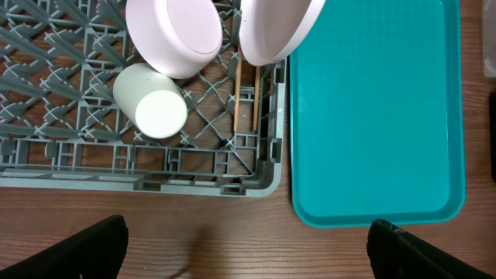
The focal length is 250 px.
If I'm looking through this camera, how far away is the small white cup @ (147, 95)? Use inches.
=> Approximately 10.1 in
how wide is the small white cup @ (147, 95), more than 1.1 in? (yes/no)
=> Yes
